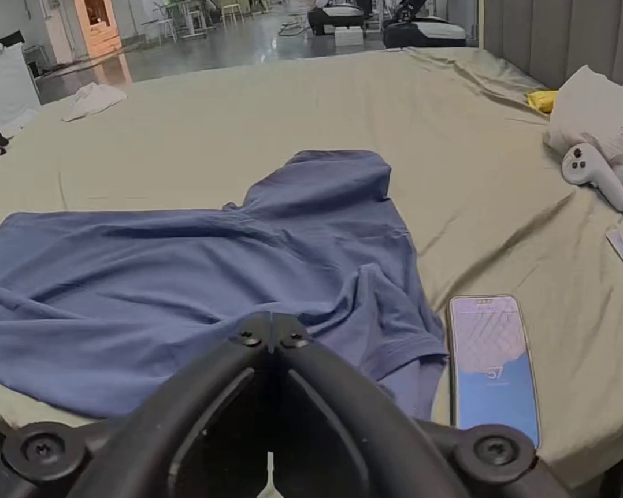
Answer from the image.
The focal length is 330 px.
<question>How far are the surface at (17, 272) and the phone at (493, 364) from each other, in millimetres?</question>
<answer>roughly 549 millimetres</answer>
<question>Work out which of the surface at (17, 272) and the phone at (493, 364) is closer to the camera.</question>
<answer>the phone at (493, 364)</answer>
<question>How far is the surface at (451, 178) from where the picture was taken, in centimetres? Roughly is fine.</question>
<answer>roughly 44 centimetres</answer>
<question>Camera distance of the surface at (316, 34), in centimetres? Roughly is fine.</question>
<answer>roughly 359 centimetres</answer>
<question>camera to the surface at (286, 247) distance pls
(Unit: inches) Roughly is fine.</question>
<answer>roughly 14 inches</answer>
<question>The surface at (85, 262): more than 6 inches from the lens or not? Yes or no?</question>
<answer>yes</answer>
